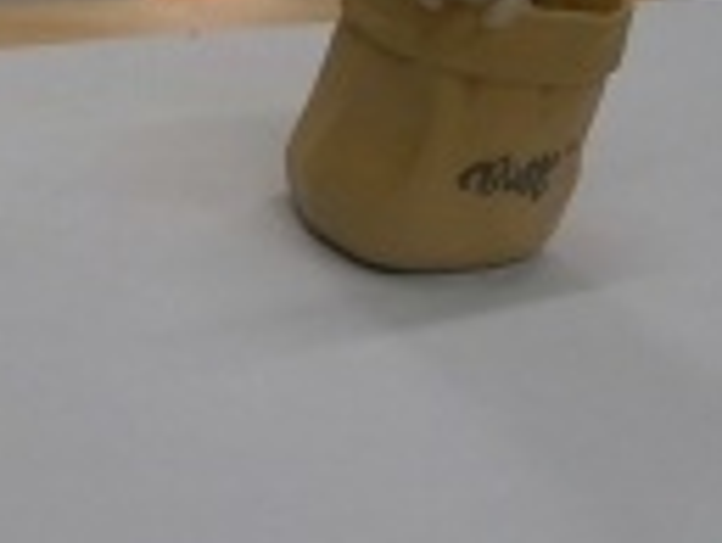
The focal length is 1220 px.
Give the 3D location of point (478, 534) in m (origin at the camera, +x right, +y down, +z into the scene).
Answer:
(0.024, 0.056, 0.262)

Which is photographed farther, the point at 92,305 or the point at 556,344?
the point at 556,344

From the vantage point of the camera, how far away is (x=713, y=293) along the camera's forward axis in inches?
15.55

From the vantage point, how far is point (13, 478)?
0.783 feet

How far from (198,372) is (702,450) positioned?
12.6cm

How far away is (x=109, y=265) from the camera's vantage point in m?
0.323

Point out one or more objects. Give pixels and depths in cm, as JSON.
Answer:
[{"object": "pot", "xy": [461, 125], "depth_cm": 33.6}]

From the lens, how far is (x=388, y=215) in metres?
0.345

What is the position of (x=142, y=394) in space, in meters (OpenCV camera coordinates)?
(-0.051, 0.028, 0.276)

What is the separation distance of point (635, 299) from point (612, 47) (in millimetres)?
75

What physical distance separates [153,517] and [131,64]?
25.4 cm

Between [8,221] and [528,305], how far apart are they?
0.149 metres

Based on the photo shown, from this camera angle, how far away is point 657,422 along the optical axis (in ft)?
1.053

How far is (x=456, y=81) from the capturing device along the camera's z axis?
33.0cm

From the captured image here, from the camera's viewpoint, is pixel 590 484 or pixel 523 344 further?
pixel 523 344

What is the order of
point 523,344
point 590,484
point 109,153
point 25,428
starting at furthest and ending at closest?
point 109,153 → point 523,344 → point 590,484 → point 25,428

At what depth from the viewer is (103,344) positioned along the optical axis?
29.0cm

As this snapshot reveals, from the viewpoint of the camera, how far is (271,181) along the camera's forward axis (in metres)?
0.392
